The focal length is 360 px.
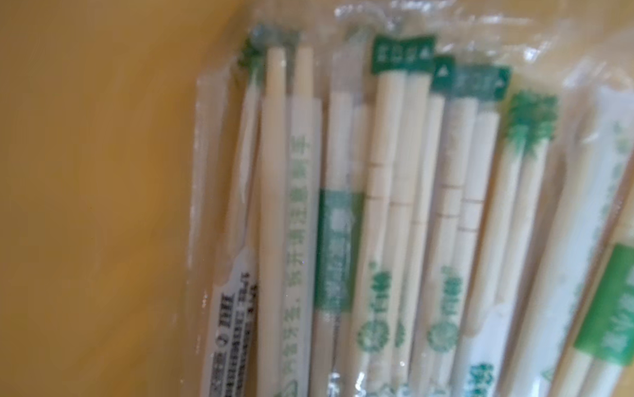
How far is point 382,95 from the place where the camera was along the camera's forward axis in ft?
0.274

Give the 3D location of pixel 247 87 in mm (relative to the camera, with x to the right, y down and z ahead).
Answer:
(-16, -23, 81)

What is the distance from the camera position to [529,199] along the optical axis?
9.1 cm

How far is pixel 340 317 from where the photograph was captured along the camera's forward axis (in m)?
0.089

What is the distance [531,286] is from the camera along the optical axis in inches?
3.87

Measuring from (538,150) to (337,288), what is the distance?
0.179 ft

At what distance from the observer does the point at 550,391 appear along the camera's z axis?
100mm

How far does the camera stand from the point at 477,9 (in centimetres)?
8.6

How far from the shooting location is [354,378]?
0.088 metres

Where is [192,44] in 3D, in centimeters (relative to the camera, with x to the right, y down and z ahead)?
(-2.7, -3.0, 7.8)

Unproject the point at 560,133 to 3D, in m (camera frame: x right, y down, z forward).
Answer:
(0.055, -0.013, 0.092)

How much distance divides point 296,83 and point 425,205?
0.040 m

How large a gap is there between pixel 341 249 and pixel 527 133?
0.159ft

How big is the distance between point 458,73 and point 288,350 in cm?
7.1

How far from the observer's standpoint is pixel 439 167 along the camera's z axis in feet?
0.292

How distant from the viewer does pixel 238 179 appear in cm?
8.2

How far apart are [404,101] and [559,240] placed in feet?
0.165
